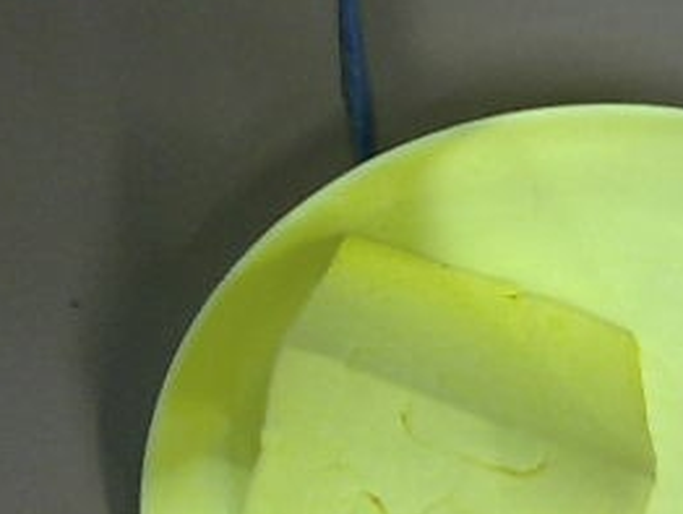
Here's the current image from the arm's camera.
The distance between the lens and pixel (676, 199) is 0.240 metres.
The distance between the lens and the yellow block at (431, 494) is 0.204 metres.
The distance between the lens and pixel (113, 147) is 0.268 metres.
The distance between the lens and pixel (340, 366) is 0.200 metres.
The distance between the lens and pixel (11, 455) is 0.295 metres.
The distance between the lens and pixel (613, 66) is 0.246 metres.
